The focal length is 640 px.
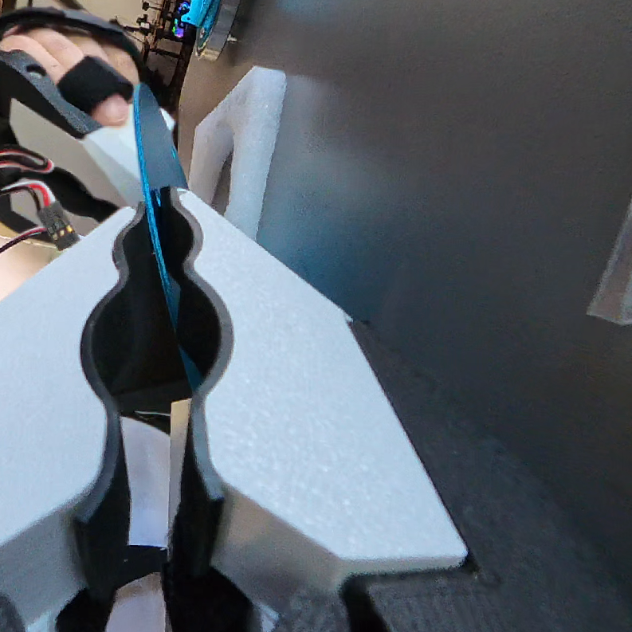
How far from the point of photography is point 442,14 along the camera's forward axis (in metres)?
0.15

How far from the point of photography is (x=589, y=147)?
0.10m

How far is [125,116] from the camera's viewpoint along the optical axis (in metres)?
0.27

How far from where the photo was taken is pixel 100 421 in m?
0.08

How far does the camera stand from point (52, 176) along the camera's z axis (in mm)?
272

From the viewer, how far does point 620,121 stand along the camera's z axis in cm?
10.0

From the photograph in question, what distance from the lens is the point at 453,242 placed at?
0.13 meters

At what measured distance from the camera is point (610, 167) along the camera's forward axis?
10.0cm

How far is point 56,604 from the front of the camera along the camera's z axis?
0.07m
